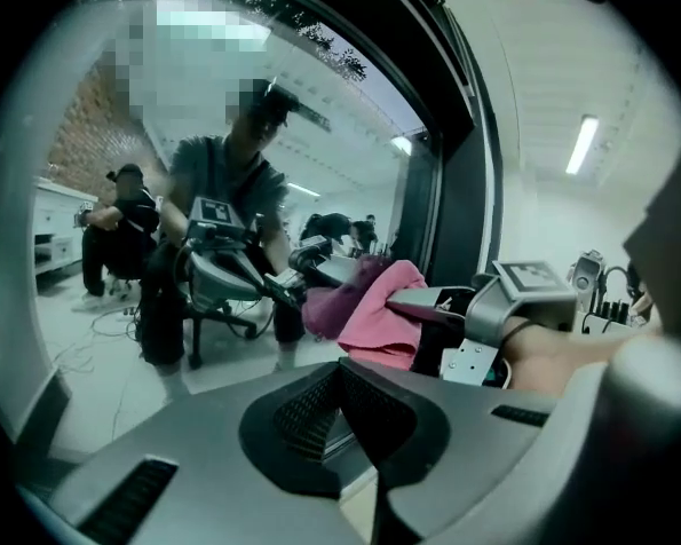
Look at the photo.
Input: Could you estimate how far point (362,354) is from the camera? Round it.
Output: 16 centimeters.
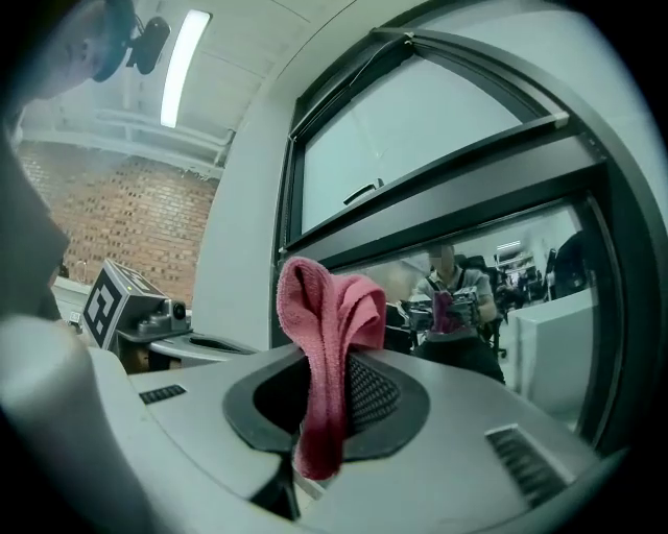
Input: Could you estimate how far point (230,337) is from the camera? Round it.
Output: 44 centimeters.
